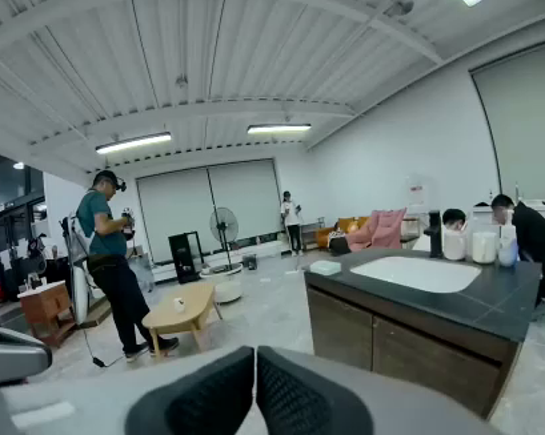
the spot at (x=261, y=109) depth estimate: 10.1 ft
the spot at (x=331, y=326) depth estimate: 2.4 ft
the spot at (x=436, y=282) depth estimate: 1.6 ft
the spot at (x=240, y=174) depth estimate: 16.3 ft
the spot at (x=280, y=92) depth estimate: 9.8 ft
